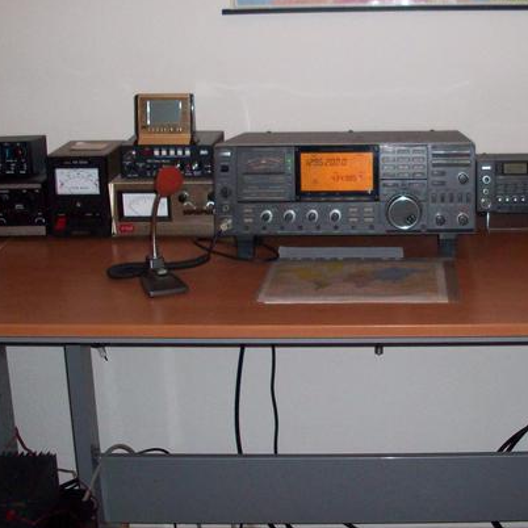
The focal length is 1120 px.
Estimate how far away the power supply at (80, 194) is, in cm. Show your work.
Edge pixels: (85, 140), (85, 236)
Physical size parallel to the image plane ≈ 17.6 cm
Apparent size = 236 − 140 = 96 px
Distance from the camera = focal length × physical size / apparent size = 1120 × 17.6 / 96 = 205.3 cm
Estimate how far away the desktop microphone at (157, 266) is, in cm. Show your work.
Edge pixels: (159, 170), (165, 297)
Physical size parallel to the image plane ≈ 19.2 cm
Apparent size = √((165 − 159)² + (297 − 170)²) = 127 px
Distance from the camera = focal length × physical size / apparent size = 1120 × 19.2 / 127 = 169.3 cm
